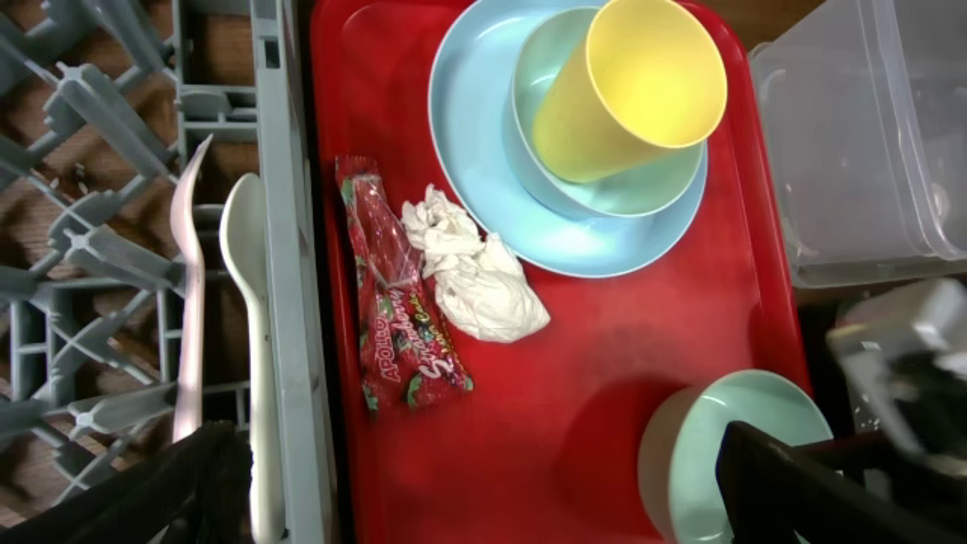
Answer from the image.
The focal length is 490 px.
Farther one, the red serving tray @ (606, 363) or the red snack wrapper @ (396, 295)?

the red serving tray

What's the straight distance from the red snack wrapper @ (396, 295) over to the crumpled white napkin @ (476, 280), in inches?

Estimated: 1.7 inches.

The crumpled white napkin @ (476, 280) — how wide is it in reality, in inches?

Looks like 1.6 inches.

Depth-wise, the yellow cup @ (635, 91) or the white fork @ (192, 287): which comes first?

The white fork is closest.

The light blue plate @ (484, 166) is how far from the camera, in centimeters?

28.2 centimeters, roughly.

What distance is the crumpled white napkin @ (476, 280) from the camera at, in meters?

Looks like 0.239 meters.

